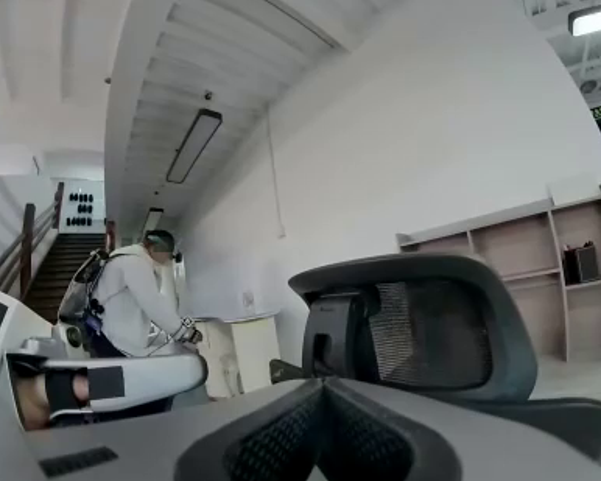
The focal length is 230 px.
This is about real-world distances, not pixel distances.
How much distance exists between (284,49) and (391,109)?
994 mm

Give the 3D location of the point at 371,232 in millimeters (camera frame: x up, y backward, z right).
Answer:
(47, -1264, 391)

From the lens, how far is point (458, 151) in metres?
0.93

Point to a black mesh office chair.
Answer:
[442, 323]

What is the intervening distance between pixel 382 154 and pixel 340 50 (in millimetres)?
960

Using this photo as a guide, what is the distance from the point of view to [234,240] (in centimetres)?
238.3

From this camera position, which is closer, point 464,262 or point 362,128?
point 464,262

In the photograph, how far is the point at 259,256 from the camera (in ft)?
6.72

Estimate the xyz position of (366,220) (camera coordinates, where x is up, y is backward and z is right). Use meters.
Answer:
(0.118, -1.291, 0.371)

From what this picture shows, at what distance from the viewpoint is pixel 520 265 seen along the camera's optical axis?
0.69m

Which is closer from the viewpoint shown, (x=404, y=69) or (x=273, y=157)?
(x=404, y=69)

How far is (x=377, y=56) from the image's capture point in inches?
49.07

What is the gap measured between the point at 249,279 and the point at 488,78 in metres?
2.21

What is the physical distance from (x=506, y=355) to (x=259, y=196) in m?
2.06

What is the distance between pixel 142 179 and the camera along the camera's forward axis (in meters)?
2.62

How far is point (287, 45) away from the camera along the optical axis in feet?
4.91

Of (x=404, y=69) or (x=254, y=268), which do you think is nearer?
(x=404, y=69)

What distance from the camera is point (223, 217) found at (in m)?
2.59

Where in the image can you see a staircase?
(53, 265)
